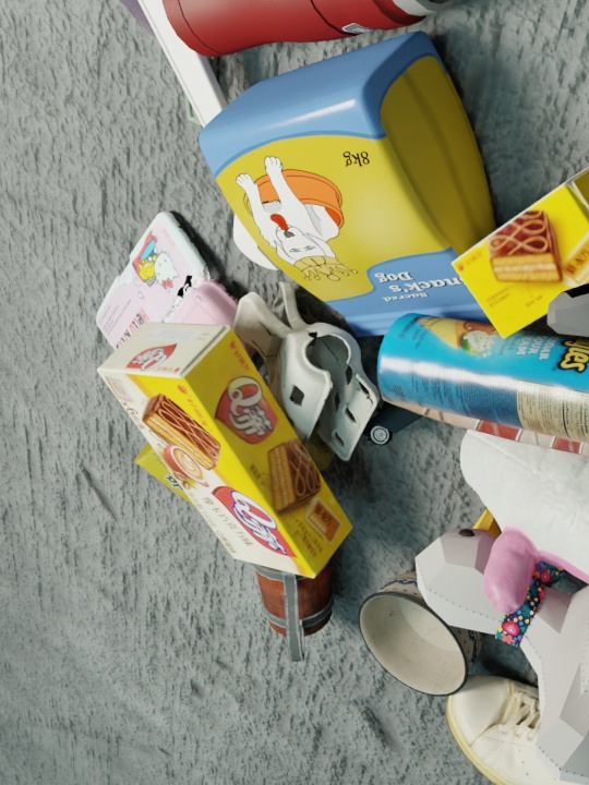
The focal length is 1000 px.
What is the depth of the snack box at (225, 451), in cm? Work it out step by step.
Edges: (144, 323), (320, 570)
Actual size ≈ 25.0 cm
Size in pixels = √((320 − 144)² + (570 − 323)²) = 303 px
Depth = focal length × actual size / size in pixels = 1000 × 25.0 / 303 = 82.5 cm
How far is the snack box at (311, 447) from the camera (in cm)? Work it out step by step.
Edges: (136, 465), (332, 458)
Actual size ≈ 18.2 cm
Size in pixels = √((332 − 136)² + (465 − 458)²) = 196 px
Depth = focal length × actual size / size in pixels = 1000 × 18.2 / 196 = 92.9 cm
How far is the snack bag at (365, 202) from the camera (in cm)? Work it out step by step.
Edges: (386, 40), (481, 321)
Actual size ≈ 20.8 cm
Size in pixels = √((481 − 386)² + (321 − 40)²) = 297 px
Depth = focal length × actual size / size in pixels = 1000 × 20.8 / 297 = 70.0 cm
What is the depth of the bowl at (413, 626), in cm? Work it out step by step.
Edges: (367, 597), (463, 685)
Actual size ≈ 11.9 cm
Size in pixels = √((463 − 367)² + (685 − 597)²) = 130 px
Depth = focal length × actual size / size in pixels = 1000 × 11.9 / 130 = 91.5 cm
